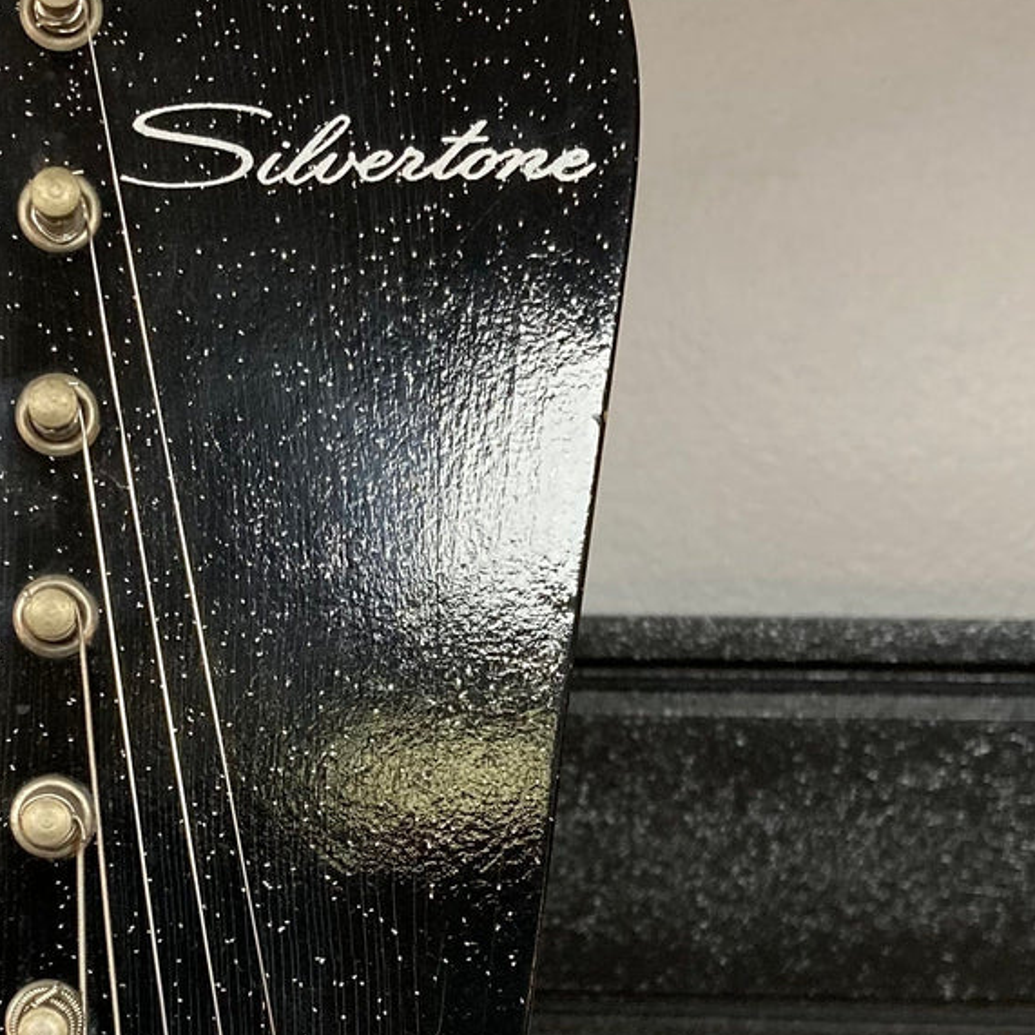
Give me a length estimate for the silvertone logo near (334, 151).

Tip to tip, the silvertone logo near (334, 151) measures about 5.0cm.

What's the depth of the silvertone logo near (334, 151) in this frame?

The range from the camera to the silvertone logo near (334, 151) is 23.8cm.

